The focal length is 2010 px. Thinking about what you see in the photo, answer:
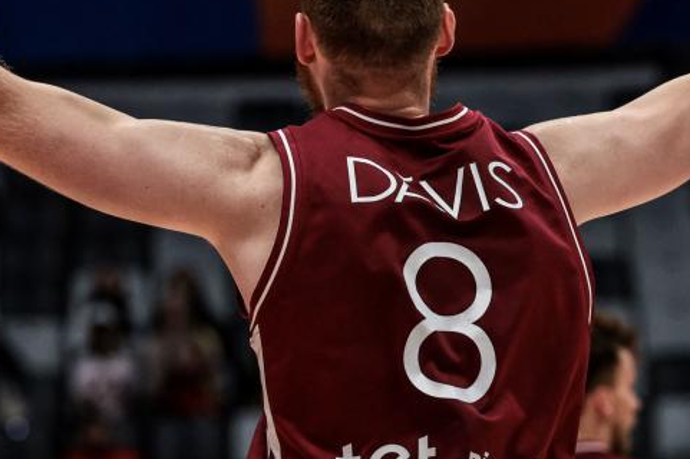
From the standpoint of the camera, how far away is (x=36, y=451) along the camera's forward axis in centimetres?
1401

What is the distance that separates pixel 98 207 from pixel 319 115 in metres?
0.35

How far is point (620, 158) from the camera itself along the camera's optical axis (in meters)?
2.74

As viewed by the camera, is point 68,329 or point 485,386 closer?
point 485,386

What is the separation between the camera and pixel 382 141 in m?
2.65

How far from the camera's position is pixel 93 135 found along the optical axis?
2498mm

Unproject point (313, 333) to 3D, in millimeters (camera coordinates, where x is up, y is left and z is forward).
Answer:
(-130, 40, 2526)

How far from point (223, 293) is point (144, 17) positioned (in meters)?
2.47

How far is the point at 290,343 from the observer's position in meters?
2.53

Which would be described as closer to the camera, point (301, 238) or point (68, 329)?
point (301, 238)

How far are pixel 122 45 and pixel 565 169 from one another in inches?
508

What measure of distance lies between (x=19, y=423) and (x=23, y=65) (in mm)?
3267

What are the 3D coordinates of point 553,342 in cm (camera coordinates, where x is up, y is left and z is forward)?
(-15, -27, 259)

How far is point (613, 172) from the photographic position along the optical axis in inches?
108

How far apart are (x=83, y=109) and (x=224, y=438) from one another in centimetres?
1156

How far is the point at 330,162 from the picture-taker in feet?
8.54

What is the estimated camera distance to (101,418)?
13.5 m

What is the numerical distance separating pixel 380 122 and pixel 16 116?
0.49 metres

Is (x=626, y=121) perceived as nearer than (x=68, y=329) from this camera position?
Yes

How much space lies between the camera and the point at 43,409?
48.3 ft

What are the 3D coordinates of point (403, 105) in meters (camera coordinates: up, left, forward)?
(0.17, -0.08, 2.70)
